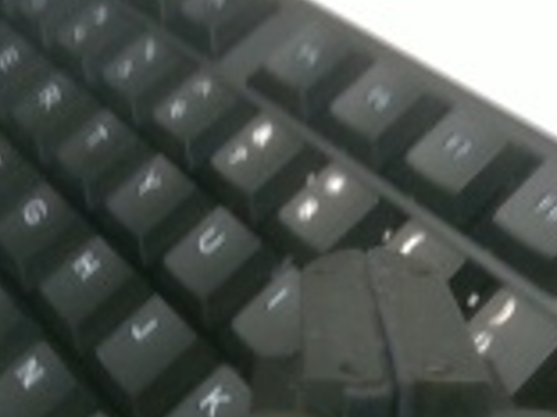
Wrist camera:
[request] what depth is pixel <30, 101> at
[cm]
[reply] 16.5 cm
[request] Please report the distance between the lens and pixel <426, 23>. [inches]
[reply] 7.1 in
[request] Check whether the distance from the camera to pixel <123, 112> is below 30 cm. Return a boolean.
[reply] true
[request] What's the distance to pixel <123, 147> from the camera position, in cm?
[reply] 15.1 cm
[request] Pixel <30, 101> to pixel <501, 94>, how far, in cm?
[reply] 9.8 cm
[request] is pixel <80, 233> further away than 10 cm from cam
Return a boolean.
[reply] true
